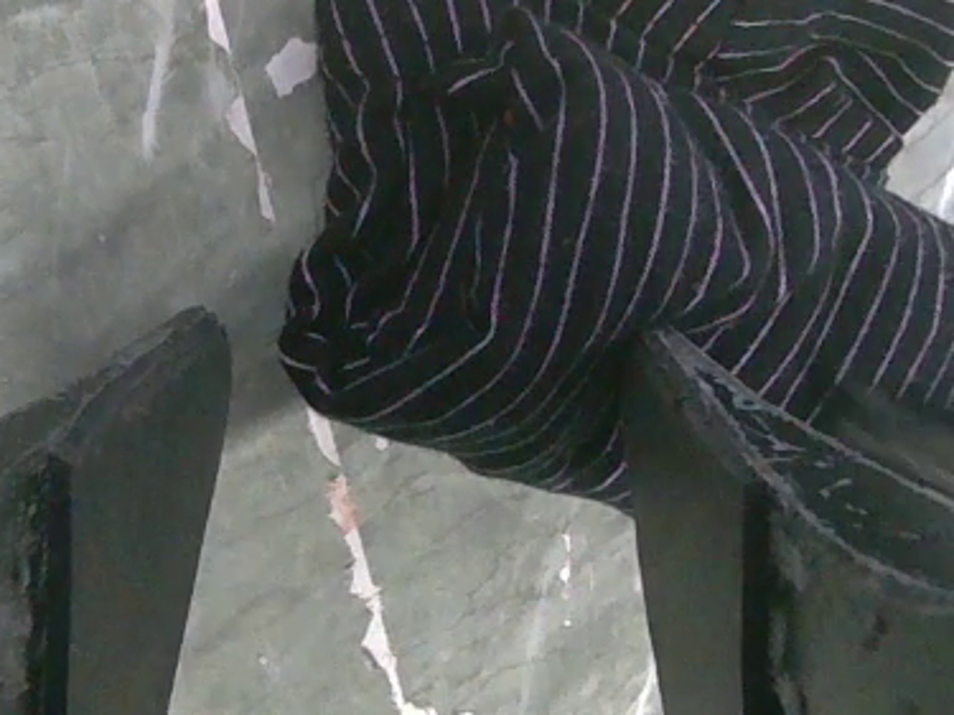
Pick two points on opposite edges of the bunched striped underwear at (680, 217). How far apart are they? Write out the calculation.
Physical span ≈ 8.7 cm
Opposite edges: (326, 217), (937, 217)
Apparent span = 937 - 326 = 611 px
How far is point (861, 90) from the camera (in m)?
0.170
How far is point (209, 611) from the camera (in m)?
0.165
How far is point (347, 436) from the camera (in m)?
0.168
